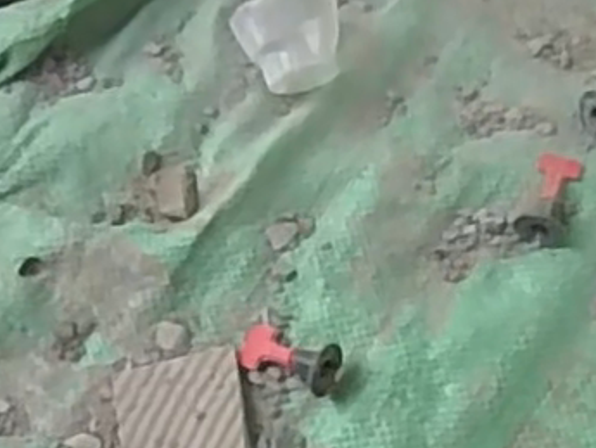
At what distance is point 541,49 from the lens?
0.699 metres

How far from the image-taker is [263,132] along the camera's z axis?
2.300 ft

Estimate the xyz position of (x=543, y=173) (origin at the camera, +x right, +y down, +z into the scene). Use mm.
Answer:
(148, -30, 656)

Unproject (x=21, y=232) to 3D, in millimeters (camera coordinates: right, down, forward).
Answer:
(-165, 6, 702)

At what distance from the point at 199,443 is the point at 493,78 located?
0.287 metres

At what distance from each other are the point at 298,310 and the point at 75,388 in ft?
0.446

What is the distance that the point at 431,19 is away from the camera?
71.5cm

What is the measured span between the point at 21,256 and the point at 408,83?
25.8cm

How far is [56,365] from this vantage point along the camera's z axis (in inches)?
26.44

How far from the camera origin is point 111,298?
677 mm

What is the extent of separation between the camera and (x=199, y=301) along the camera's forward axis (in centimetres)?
66.8

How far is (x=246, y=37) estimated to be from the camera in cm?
70.8

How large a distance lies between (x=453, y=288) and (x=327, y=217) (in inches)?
3.48

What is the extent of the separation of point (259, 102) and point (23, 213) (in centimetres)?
15.9

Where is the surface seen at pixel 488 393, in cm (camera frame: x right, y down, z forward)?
(10.6, 9.5, 60.9)

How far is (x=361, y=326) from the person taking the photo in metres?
0.642

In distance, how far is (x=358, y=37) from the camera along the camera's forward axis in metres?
0.728

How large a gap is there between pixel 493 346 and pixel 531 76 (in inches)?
7.26
